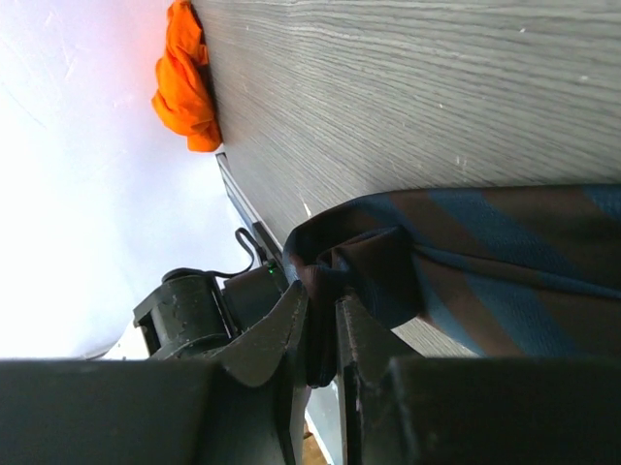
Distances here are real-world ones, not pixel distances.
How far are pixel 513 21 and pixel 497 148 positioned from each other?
0.099 feet

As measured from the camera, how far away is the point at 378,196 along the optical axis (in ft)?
0.519

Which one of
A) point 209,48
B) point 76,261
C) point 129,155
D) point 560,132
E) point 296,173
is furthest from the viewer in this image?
point 76,261

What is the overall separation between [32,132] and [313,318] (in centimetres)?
60.7

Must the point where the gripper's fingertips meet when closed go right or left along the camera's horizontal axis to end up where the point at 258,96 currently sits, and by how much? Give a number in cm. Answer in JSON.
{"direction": "left", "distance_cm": 4.2}

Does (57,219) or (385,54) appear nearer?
(385,54)

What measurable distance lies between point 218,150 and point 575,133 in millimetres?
590

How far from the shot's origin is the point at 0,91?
0.541 metres

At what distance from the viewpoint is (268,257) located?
1.628 feet

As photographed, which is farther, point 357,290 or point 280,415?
point 357,290

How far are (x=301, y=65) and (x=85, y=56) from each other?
1.533 ft

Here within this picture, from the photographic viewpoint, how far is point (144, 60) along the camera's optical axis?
0.582 m

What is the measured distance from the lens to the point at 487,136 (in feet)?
0.356

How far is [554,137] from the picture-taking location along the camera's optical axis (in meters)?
0.090

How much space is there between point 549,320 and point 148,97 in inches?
24.46

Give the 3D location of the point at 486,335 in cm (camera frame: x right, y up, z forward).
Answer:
(5.2, -3.0, 12.0)

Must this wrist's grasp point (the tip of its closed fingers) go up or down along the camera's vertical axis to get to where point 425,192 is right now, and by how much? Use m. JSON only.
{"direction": "up", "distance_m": 0.033}

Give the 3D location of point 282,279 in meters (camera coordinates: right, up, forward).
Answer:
(-0.028, -0.049, 0.440)

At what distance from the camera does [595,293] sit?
8.6cm

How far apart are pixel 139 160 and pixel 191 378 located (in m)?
0.668

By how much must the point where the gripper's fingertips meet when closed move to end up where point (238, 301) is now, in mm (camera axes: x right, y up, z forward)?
(-77, -51, 281)

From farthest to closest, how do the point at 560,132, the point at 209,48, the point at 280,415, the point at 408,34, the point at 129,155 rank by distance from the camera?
the point at 129,155 → the point at 209,48 → the point at 408,34 → the point at 560,132 → the point at 280,415

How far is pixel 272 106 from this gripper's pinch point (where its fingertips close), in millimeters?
180

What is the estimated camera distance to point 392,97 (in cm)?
14.6

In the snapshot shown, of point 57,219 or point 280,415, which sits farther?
point 57,219

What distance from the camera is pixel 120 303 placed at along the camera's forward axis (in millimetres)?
746

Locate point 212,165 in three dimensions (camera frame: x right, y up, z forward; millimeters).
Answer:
(-158, 109, 689)
